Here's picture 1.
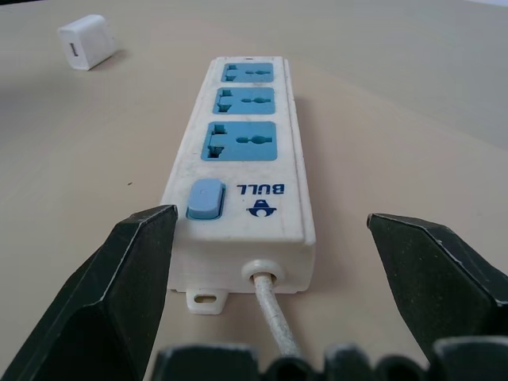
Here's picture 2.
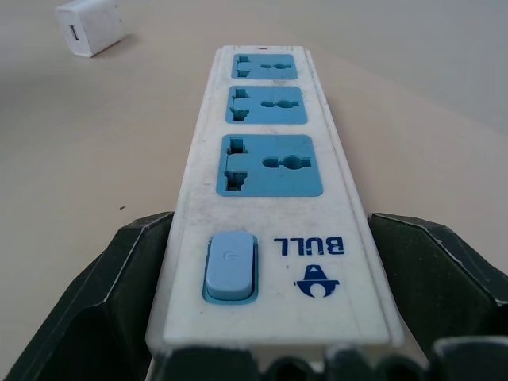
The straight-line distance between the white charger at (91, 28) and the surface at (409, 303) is 253 mm.
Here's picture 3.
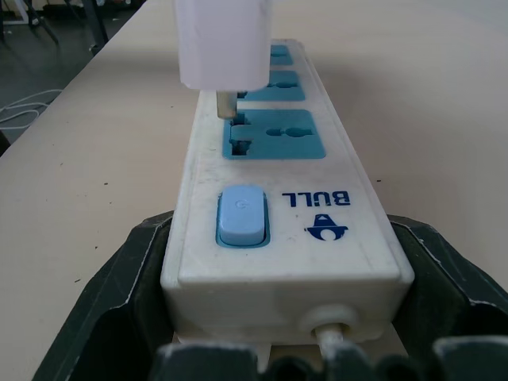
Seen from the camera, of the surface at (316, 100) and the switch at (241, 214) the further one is the surface at (316, 100).
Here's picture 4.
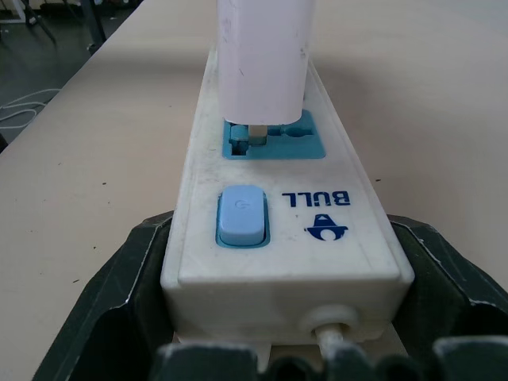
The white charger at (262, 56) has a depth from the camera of 69 mm.
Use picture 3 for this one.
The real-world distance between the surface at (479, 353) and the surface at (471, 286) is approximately 17 mm.
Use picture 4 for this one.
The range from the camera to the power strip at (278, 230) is 72 mm.
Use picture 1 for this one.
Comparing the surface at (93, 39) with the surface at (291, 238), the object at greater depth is the surface at (93, 39).
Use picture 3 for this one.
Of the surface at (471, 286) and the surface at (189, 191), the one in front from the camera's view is the surface at (471, 286).
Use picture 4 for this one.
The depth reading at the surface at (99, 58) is 268 mm.
